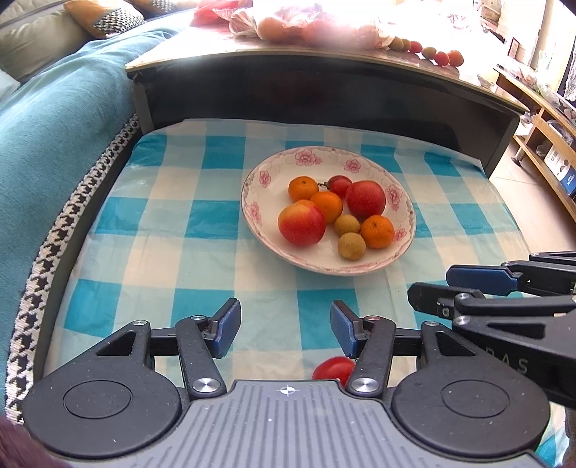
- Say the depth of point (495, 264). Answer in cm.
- Close to 26.6 cm.
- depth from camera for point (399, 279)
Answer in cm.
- Close to 25.8 cm.
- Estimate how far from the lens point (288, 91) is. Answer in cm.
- It's about 31.3 cm away.
